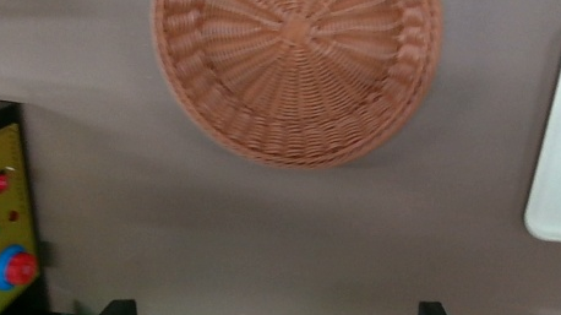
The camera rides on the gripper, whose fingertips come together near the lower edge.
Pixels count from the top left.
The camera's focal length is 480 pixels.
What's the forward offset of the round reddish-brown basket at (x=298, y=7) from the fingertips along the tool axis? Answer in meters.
0.378 m
